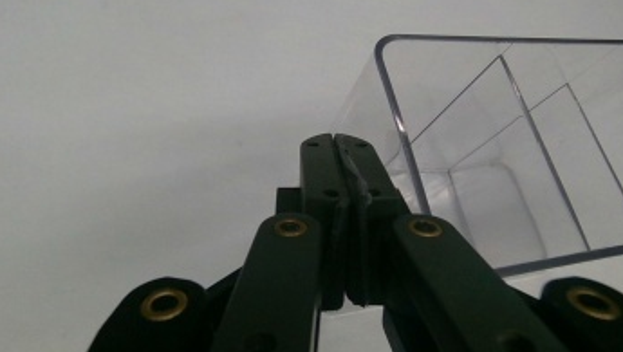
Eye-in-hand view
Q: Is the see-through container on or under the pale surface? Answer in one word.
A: On
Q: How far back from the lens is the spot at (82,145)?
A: around 17.0 cm
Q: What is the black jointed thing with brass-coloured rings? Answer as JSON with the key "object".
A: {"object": "gripper"}
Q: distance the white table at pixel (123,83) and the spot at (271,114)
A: around 7.2 cm
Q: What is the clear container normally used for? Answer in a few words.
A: Holding or storing things
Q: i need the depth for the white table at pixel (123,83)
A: around 18.4 cm
